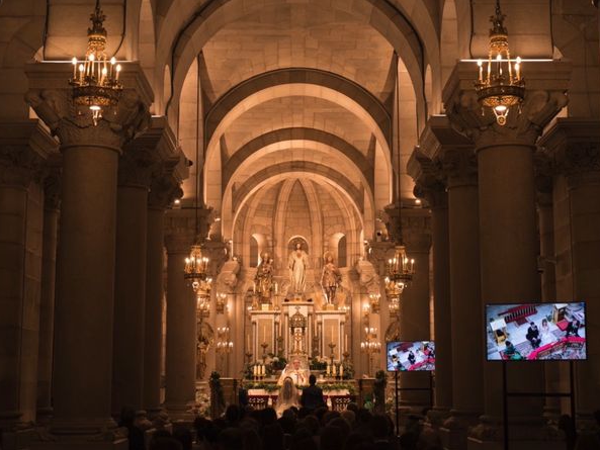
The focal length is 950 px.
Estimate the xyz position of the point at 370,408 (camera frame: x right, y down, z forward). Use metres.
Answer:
(2.34, 6.04, 31.47)

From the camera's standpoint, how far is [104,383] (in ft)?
44.7

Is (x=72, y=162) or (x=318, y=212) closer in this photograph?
(x=72, y=162)

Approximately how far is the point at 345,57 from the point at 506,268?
1613cm

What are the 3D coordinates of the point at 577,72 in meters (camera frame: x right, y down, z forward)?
(5.22, -2.87, 17.95)

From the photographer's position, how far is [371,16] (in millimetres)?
22382

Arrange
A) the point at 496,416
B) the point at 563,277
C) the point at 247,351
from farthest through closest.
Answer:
the point at 247,351 > the point at 563,277 > the point at 496,416

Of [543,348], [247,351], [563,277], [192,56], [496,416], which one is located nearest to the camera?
[543,348]

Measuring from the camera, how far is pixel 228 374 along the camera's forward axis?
158 feet

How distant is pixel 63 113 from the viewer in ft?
46.4

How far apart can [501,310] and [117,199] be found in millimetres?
8324

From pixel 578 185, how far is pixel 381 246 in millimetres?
18996

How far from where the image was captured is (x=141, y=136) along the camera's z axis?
58.9 feet

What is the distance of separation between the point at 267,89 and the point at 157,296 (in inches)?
457

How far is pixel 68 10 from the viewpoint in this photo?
15172 millimetres

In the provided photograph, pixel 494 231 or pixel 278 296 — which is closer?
pixel 494 231

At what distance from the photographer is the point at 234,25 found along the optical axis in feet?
89.1

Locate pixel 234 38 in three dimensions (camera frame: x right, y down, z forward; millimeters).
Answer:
(-1929, -5462, 27967)

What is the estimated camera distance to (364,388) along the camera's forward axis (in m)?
35.3

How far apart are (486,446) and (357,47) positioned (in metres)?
16.8

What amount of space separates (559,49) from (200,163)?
42.4 ft

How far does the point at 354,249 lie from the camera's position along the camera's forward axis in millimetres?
52257
